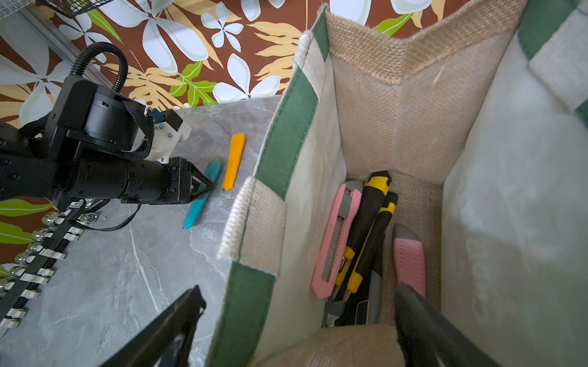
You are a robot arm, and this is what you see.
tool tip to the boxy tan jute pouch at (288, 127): 3.9 in.
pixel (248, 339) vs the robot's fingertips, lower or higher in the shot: Lower.
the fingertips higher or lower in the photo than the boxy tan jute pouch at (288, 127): Lower.
